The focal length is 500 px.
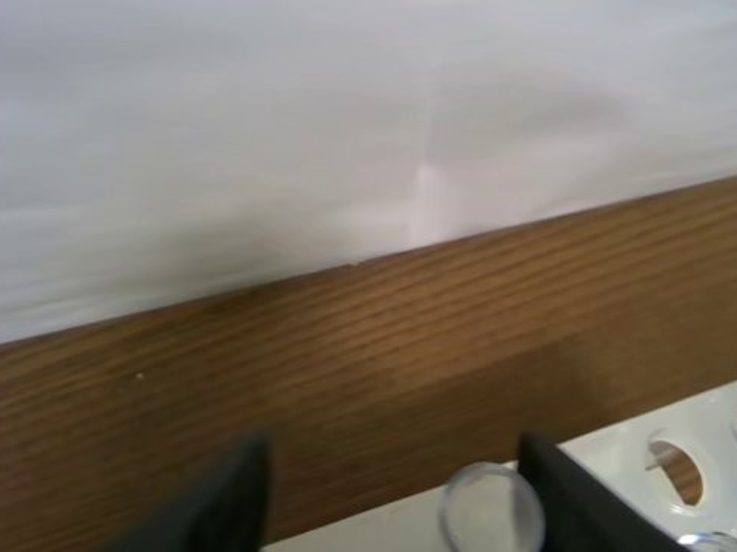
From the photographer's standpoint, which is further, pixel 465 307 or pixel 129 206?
pixel 465 307

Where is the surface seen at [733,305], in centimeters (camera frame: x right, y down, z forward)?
(20.2, 1.7, 26.4)

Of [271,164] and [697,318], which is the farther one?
[697,318]

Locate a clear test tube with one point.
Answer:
[479, 502]

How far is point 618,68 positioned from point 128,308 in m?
0.271

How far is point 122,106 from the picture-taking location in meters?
0.180

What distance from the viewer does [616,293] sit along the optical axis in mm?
270

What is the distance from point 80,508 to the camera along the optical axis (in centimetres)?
20.5

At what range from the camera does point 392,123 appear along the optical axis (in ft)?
0.718

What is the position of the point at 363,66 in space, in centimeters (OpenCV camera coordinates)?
(-0.2, -8.2, 19.5)

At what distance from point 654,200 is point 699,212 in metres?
0.028

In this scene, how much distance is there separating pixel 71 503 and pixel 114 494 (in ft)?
0.055

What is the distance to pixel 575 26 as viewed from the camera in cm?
20.8

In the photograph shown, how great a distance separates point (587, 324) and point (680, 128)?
131 millimetres

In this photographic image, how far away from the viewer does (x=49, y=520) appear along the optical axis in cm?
20.3

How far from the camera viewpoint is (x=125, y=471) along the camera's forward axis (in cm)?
21.3

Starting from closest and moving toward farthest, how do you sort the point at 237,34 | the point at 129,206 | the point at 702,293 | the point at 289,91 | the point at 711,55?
the point at 237,34
the point at 289,91
the point at 129,206
the point at 711,55
the point at 702,293

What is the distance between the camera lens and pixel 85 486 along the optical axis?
0.210m
